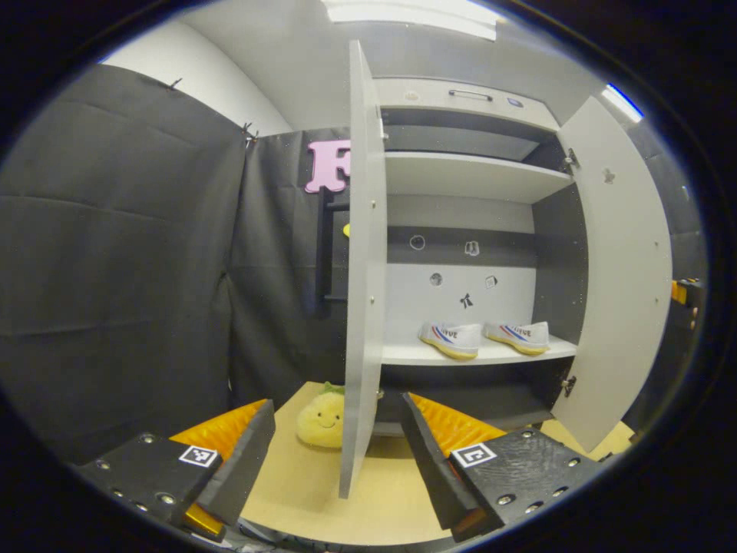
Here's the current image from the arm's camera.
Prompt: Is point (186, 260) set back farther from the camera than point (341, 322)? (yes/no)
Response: no

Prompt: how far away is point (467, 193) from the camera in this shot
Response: ~0.695 m

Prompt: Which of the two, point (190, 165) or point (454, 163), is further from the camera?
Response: point (190, 165)

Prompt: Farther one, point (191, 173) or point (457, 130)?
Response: point (191, 173)

